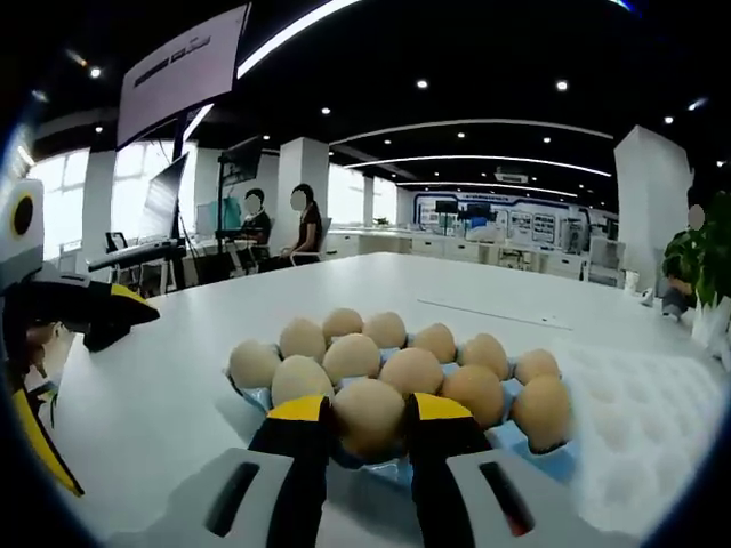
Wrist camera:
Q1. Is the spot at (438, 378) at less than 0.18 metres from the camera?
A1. Yes.

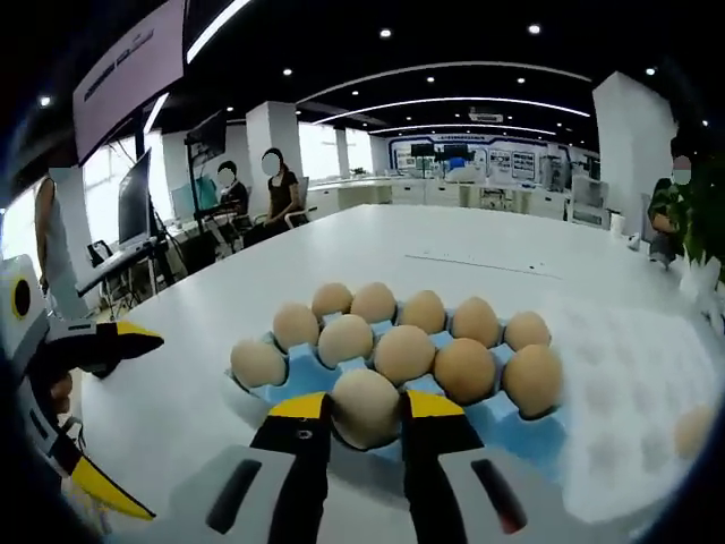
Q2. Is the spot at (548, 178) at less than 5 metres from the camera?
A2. Yes.

